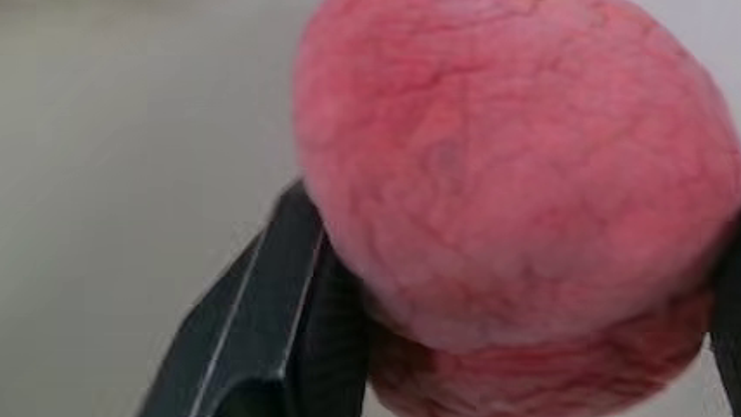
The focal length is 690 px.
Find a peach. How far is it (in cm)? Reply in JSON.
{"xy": [515, 156], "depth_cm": 6.4}
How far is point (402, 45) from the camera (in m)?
0.070
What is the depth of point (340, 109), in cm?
6.7
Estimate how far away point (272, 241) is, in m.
0.068
